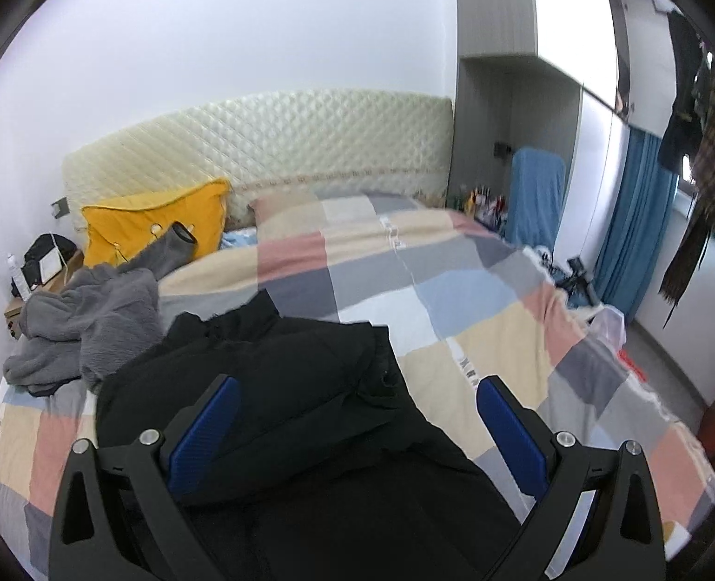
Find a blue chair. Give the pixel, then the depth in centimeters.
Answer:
[536, 193], 91.5 centimeters

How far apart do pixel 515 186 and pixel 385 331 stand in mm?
857

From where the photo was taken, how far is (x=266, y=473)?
22.7 cm

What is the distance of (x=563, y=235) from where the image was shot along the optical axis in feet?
3.707

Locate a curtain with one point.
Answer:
(634, 221)

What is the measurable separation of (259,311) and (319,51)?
3.396 feet

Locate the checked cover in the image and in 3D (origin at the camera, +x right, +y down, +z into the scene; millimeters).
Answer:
(499, 323), at (305, 71, 562)

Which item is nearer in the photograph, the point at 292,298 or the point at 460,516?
the point at 460,516

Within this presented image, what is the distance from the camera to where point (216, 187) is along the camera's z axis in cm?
84.8

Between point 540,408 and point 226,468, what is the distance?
0.462m

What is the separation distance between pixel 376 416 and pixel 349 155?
992mm

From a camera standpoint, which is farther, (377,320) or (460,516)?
(377,320)

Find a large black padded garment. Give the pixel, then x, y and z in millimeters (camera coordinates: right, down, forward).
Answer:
(285, 406), at (-72, 116, 264)

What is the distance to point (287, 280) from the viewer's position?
67.5 centimetres

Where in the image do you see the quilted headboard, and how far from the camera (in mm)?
(267, 141), 917 mm

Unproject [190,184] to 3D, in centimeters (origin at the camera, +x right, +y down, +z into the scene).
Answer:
(-62.3, -39.8, 88.8)

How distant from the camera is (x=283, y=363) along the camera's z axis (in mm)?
293

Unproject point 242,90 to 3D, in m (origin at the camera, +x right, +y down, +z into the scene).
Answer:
(-0.431, -0.761, 0.825)

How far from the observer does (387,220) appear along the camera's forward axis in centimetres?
87.4

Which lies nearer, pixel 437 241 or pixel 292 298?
pixel 292 298

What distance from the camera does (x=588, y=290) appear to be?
0.860 m

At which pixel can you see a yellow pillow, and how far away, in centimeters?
(150, 225), 78.7 centimeters

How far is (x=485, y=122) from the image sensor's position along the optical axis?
3.697 ft
